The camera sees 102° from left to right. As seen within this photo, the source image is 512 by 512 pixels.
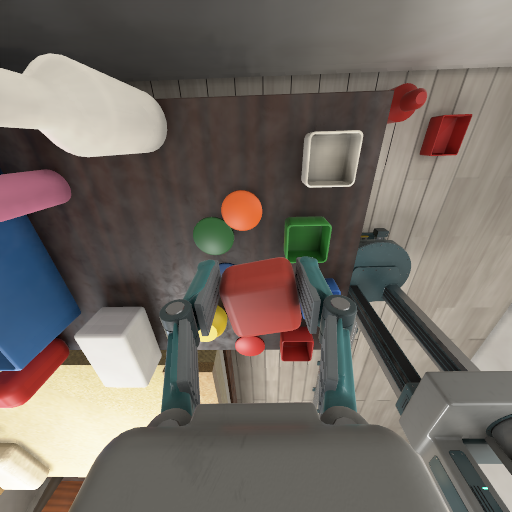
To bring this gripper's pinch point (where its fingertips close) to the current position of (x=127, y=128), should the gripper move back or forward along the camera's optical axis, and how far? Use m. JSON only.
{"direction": "forward", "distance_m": 0.141}

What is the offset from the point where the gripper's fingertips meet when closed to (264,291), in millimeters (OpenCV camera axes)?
(4, 3, -10)

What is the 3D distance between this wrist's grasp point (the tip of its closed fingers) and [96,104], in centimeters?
27.6

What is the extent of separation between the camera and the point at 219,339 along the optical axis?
0.660m

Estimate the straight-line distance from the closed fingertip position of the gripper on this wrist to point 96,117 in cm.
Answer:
27.1

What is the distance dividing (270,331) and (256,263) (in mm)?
48

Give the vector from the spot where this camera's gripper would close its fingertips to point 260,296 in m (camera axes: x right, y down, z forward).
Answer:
(0.002, 0.007, -0.008)

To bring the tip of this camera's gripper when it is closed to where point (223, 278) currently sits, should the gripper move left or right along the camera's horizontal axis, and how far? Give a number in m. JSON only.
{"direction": "left", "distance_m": 0.022}

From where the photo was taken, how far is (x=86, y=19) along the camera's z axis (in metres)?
0.529

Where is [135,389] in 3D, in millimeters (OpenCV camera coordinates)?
(-733, 812, 1263)

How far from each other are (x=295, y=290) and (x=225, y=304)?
0.045 m

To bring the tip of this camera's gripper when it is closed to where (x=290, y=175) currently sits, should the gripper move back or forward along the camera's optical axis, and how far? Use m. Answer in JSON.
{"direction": "forward", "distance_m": 0.289}

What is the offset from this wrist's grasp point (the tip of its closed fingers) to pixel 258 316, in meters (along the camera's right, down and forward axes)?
(0.000, 0.021, 0.000)

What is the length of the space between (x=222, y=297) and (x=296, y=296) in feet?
0.153

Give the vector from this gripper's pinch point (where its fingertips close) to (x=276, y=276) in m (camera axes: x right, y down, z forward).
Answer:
(0.011, -0.006, -0.011)

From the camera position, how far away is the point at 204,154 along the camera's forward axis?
40.9 centimetres

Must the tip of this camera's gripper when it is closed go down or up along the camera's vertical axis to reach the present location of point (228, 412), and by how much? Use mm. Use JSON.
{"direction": "down", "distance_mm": 22}

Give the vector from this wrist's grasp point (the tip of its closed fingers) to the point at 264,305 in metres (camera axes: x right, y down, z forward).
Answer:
(0.004, 0.013, -0.005)

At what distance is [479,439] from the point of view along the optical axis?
0.584 meters

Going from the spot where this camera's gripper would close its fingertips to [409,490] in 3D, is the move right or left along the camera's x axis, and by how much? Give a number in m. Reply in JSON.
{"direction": "right", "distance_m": 0.026}
